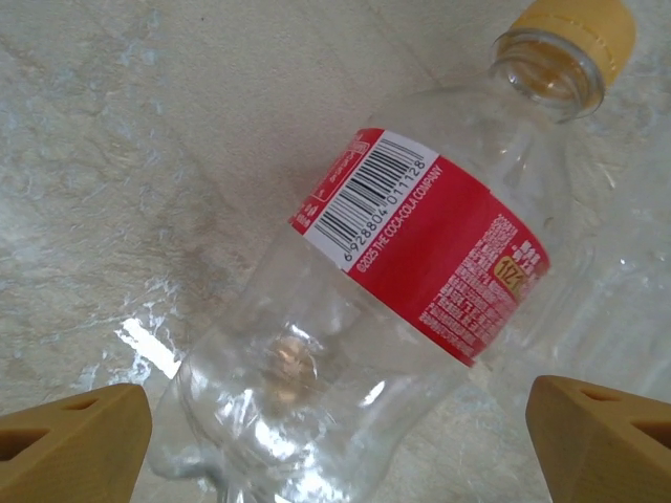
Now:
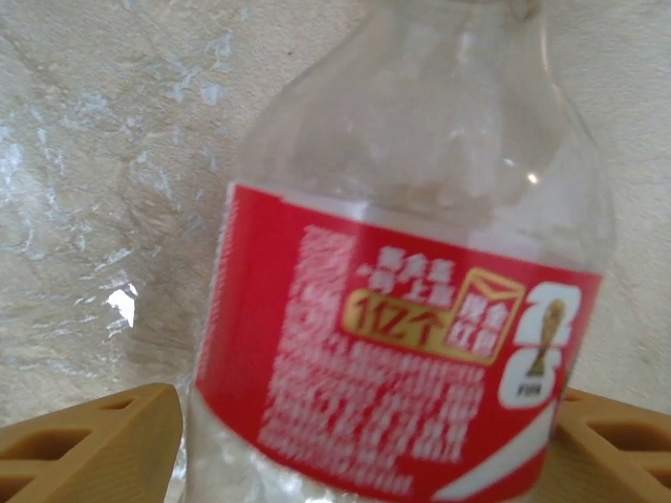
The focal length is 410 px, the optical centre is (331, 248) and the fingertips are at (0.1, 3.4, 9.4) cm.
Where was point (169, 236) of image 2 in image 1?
[134, 168]
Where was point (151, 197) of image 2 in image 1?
[116, 140]
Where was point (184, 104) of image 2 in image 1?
[130, 67]
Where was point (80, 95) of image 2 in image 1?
[53, 71]
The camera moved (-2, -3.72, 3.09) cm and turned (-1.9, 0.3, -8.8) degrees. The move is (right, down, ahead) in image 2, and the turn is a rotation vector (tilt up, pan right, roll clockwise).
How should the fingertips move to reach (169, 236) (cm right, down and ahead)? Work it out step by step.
Match in image 1: (134, 168)
Lens distortion: small
Without the rotation = (134, 168) rotated by (1.9, -0.3, 8.8) degrees = (145, 124)
Shift in y = 124 - 236 = -112 px
Pixels from centre = 124 - 248 = -124 px
Depth = (focal length * move down - pixels from centre * move ahead) / shift = (410 * (-3.72) - (-124) * 3.09) / (-112) = (-1525.2 - (-383.16)) / (-112) = -1142.04 / (-112) = 10.2 cm
Right of the camera = (x - centre x) * depth / focal length = (169 - 331) * 10.2 / 410 = -4.0 cm
Down from the camera = (y - centre y) * depth / focal length = (236 - 248) * 10.2 / 410 = -0.3 cm
From the fingertips = (right, down, depth) - fingertips = (-4.0, -0.3, 10.2) - (0.1, 3.4, 9.4) = (-4.1, -3.7, 0.8) cm
Between the fingers? no
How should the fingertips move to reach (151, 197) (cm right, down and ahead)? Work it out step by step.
Match in image 1: (116, 140)
Lens distortion: small
Without the rotation = (116, 140) rotated by (1.9, -0.3, 8.8) degrees = (131, 93)
Shift in y = 93 - 197 = -104 px
Pixels from centre = 93 - 248 = -155 px
Depth = (focal length * move down - pixels from centre * move ahead) / shift = (410 * (-3.72) - (-155) * 3.09) / (-104) = (-1525.2 - (-478.95)) / (-104) = -1046.25 / (-104) = 10.1 cm
Right of the camera = (x - centre x) * depth / focal length = (151 - 331) * 10.1 / 410 = -4.4 cm
Down from the camera = (y - centre y) * depth / focal length = (197 - 248) * 10.1 / 410 = -1.3 cm
From the fingertips = (right, down, depth) - fingertips = (-4.4, -1.3, 10.1) - (0.1, 3.4, 9.4) = (-4.5, -4.7, 0.7) cm
Between the fingers? no
